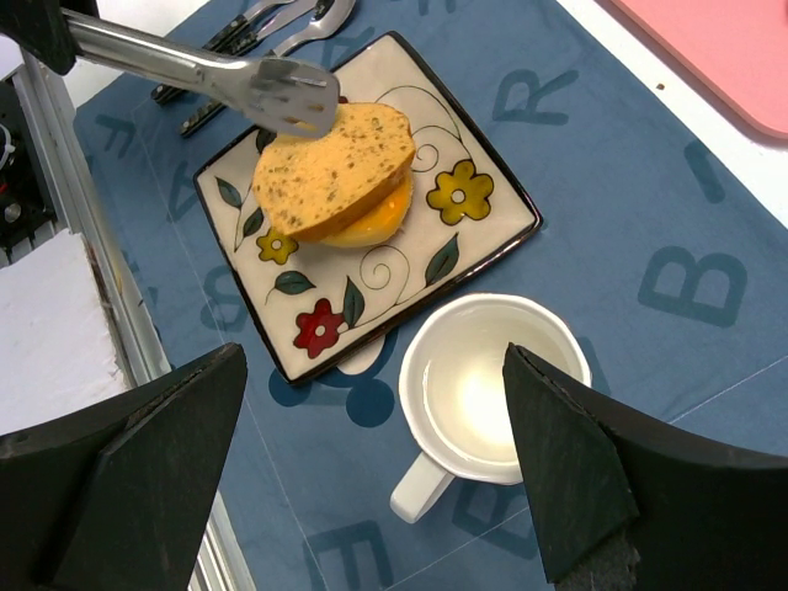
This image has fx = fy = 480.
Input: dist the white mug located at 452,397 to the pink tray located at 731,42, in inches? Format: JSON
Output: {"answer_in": 12.4}
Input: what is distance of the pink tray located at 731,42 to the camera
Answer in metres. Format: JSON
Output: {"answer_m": 0.326}
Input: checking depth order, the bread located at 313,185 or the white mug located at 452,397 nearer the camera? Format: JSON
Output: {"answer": "white mug"}
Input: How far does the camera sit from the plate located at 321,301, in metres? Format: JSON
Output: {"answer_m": 0.357}
